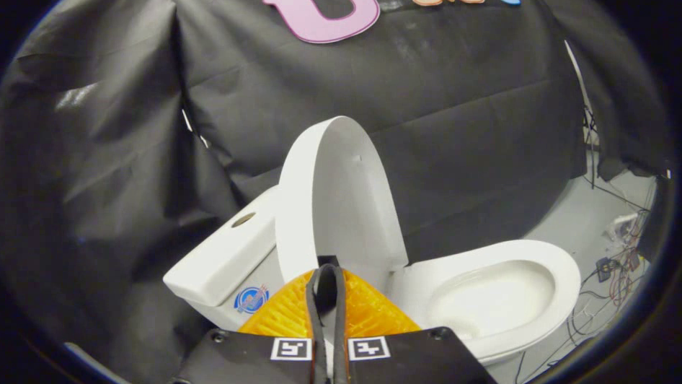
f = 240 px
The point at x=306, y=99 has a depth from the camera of 57.8 cm.
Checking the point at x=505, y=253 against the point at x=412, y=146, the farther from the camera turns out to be the point at x=412, y=146.
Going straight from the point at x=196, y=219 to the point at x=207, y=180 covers 12.6 cm.
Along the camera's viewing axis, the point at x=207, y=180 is 54.3 cm out.
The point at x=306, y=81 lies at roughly 55.8 cm from the camera.
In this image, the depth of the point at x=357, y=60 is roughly 53.0 cm.
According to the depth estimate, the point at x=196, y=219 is 48.7 cm from the camera.
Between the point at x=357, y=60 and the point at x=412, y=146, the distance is 30.8 cm.
